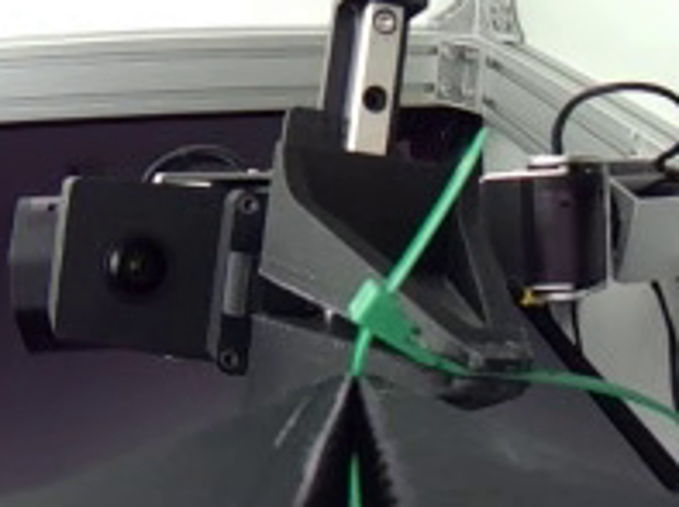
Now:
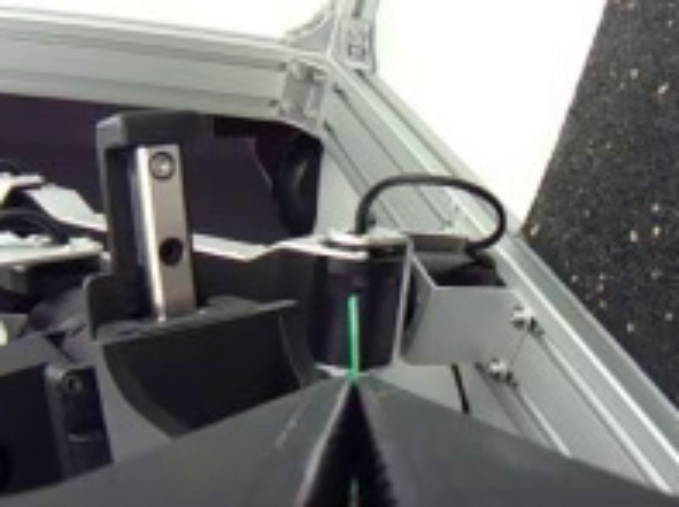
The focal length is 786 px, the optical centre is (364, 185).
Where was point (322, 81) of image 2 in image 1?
[474, 57]
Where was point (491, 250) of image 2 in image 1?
[678, 161]
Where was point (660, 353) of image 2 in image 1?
out of view
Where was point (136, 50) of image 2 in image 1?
[289, 53]
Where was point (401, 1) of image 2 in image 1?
out of view
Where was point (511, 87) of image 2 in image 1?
[664, 16]
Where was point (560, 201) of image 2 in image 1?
out of view
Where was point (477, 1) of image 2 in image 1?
out of view
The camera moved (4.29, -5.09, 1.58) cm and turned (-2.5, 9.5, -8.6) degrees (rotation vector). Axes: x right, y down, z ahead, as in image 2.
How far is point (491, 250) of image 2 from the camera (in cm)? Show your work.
Match in image 1: (678, 161)
Lens distortion: too large to triangulate
Depth by eye ≈ 49.1 cm
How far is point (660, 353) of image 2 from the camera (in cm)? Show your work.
Match in image 1: out of view, so can't triangulate
Depth by eye ≈ 38.5 cm
